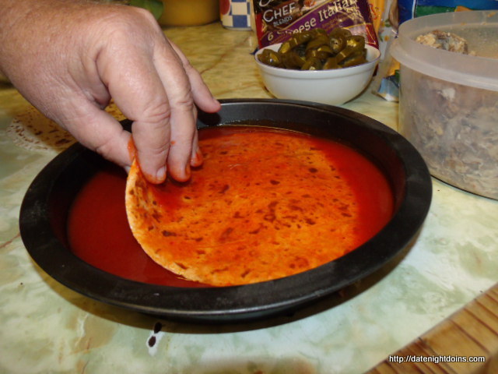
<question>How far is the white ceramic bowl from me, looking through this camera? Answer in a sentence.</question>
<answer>The estimated depth of the white ceramic bowl from the camera is 61.6 cm.</answer>
